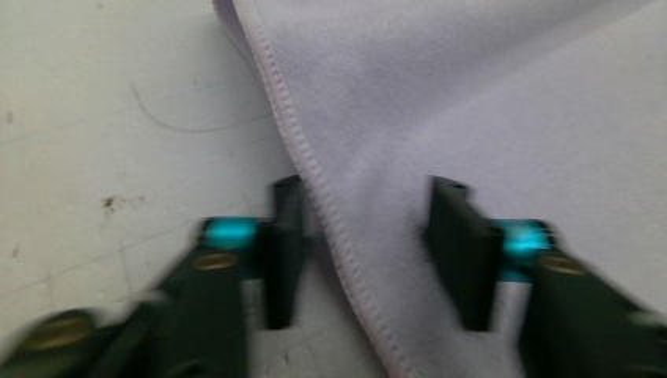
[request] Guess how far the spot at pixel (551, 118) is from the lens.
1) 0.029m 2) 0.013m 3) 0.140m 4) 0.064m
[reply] 3
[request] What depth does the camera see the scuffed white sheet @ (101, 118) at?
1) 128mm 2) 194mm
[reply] 1
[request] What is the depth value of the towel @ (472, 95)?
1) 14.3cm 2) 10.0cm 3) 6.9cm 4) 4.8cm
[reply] 1
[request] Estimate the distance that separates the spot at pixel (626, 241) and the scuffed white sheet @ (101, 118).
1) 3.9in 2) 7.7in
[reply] 2
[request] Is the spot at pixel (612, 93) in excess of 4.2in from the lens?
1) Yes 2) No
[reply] 1
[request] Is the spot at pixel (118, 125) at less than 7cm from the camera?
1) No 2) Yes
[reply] 1
